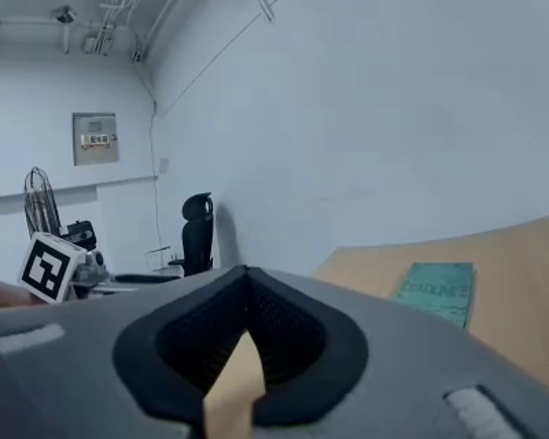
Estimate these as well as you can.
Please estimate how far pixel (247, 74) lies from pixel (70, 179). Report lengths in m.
The distance separating pixel (247, 74) and pixel (70, 179) is roughly 1.82 m.
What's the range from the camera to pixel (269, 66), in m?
The range from the camera to pixel (269, 66) is 0.93 m.
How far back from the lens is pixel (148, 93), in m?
Relative to the camera, pixel (148, 93) sits at a depth of 1.82 m.
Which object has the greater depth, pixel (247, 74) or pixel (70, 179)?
From the camera's viewpoint, the farther of pixel (247, 74) and pixel (70, 179) is pixel (70, 179).
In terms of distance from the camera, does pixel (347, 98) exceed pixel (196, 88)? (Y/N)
N
